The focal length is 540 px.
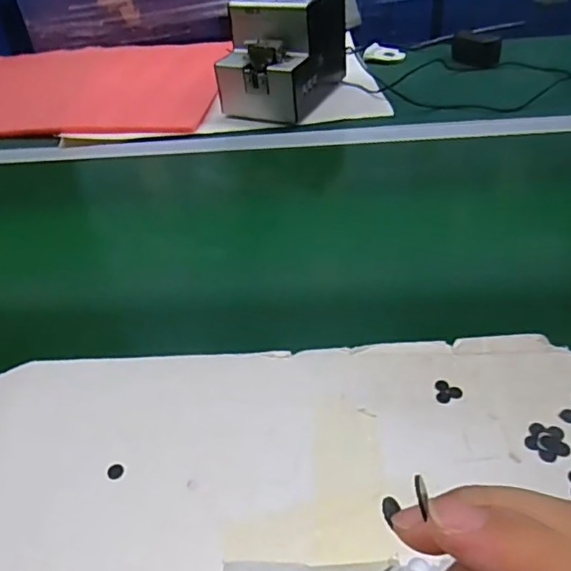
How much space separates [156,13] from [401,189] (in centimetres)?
63.9

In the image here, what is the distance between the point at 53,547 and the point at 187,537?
0.080 metres

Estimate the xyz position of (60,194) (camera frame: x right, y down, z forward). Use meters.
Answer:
(-0.647, -0.262, 1.548)

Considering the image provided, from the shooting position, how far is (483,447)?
35.8 cm

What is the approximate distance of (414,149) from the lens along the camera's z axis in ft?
3.965

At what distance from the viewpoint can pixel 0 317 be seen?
5.452 feet

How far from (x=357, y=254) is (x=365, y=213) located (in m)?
0.099

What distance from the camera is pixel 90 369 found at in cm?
42.9

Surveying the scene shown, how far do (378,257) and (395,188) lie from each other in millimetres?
167

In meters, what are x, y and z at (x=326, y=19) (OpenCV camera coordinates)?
(0.057, -0.375, 0.761)

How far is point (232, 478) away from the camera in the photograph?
349 millimetres

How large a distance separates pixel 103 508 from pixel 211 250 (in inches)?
39.17

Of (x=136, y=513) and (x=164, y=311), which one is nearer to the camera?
(x=136, y=513)

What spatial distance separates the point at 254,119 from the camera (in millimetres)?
785

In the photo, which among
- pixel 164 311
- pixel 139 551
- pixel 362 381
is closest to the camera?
pixel 139 551

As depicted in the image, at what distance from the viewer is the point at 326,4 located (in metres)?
0.743

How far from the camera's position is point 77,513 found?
0.341 metres

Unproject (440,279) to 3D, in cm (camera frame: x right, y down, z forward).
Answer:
(36.6, -1.5, 129.3)

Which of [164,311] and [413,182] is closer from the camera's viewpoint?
[413,182]

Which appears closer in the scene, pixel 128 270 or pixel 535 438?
pixel 535 438

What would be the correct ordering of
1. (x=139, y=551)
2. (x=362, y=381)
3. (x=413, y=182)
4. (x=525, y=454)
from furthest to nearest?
(x=413, y=182) > (x=362, y=381) > (x=525, y=454) > (x=139, y=551)

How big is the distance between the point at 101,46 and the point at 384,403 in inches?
39.46

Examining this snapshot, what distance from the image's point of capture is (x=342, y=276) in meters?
1.325
